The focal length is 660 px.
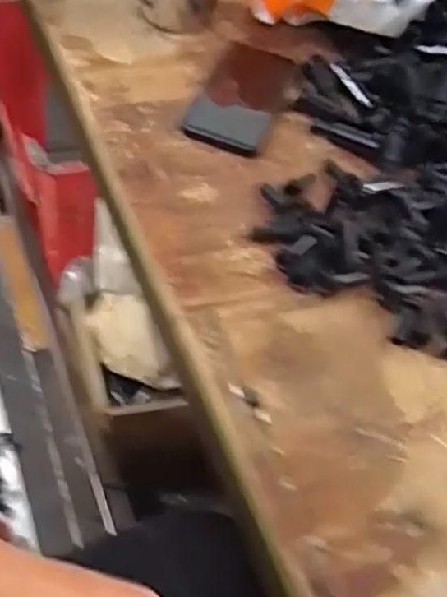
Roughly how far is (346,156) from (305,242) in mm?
129

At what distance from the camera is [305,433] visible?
16.67 inches

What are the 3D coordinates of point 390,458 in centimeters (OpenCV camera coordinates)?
(10.2, 10.0, 42.5)

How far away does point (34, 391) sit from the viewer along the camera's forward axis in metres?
1.190

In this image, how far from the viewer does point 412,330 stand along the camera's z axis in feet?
1.592

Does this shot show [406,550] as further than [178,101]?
No

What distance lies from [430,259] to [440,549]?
0.221 m

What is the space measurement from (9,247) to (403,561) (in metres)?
1.154

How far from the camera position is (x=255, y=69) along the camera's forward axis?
2.245ft

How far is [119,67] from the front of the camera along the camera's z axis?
2.030ft

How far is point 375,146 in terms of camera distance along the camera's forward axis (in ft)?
1.962

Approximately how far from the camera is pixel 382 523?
1.306ft

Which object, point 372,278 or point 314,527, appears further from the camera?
point 372,278

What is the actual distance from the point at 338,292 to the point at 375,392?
0.083 m

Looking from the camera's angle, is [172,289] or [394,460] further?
[172,289]

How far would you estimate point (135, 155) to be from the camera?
1.821ft

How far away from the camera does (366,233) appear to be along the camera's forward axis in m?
0.533

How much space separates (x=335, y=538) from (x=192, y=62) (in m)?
0.473

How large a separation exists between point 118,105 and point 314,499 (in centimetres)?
38.6

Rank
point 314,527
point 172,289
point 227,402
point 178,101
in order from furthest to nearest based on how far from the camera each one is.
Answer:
1. point 178,101
2. point 172,289
3. point 227,402
4. point 314,527

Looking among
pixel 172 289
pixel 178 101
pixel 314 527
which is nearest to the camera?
pixel 314 527

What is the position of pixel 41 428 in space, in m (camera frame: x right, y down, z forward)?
(-0.331, 0.235, 1.156)

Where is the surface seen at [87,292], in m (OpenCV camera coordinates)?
(-0.227, -0.010, 1.067)
